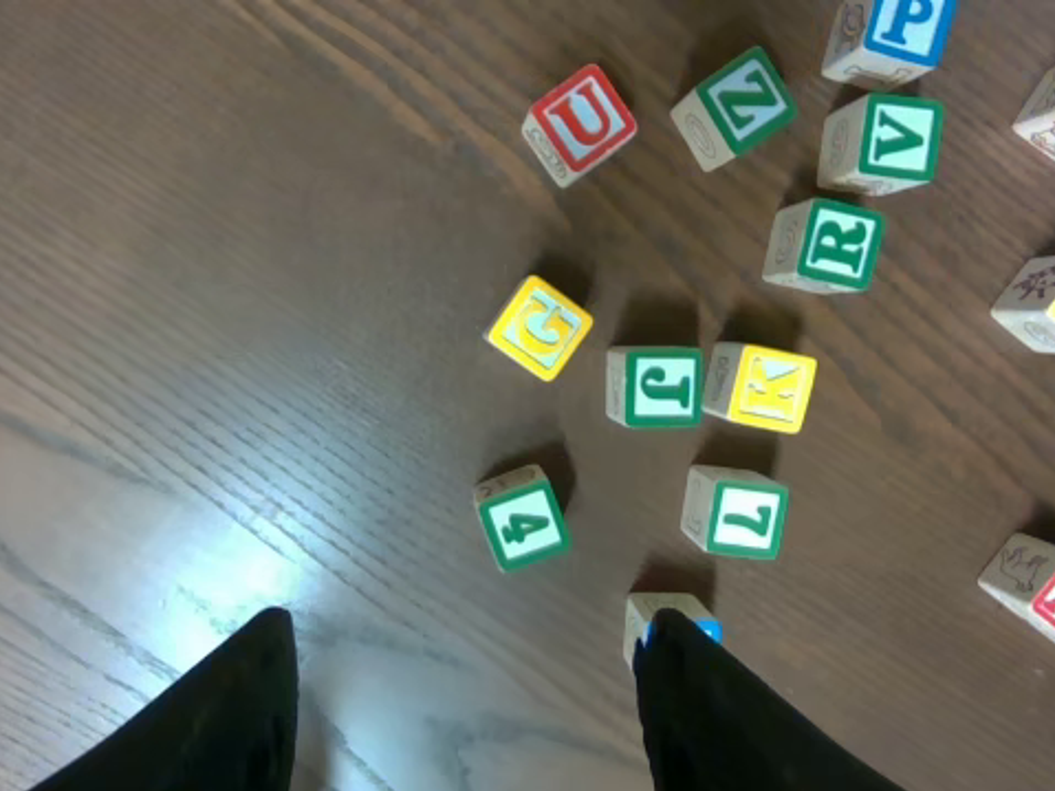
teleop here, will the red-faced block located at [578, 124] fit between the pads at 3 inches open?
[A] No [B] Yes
[B]
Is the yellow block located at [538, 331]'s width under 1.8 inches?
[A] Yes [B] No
[A]
